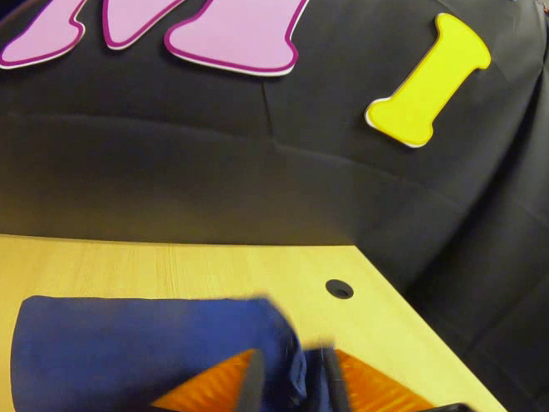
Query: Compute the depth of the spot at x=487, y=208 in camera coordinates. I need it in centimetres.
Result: Roughly 56.0 cm from the viewpoint.
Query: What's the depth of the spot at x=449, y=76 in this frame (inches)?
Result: I'd say 12.9 in.
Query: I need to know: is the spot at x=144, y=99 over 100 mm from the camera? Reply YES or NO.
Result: YES
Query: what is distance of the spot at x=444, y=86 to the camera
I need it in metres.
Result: Roughly 0.341 m.
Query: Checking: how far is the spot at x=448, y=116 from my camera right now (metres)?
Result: 0.388 m from the camera.
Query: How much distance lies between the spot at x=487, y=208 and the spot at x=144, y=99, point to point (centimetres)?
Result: Somewhere around 79.8 cm.
